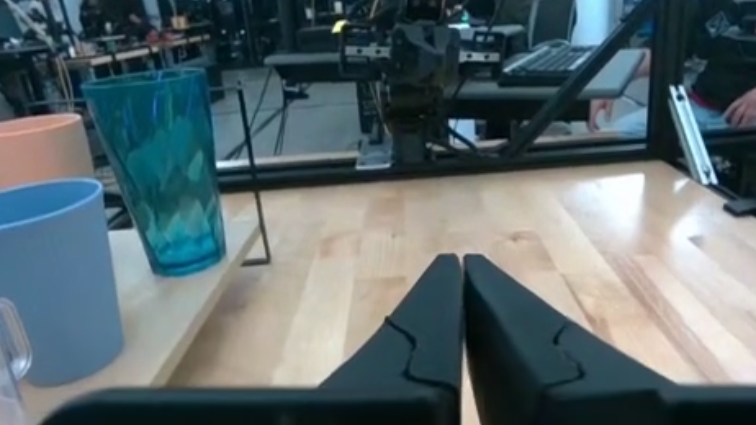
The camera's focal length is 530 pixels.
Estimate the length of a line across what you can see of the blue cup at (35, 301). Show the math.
Actual size ≈ 12.1 cm
Opposite edges: (13, 188), (52, 385)
Size in the image = √((52 − 13)² + (385 − 188)²) = 201 px
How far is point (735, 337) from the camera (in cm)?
37.2
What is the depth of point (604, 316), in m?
0.410
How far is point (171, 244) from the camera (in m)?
0.422
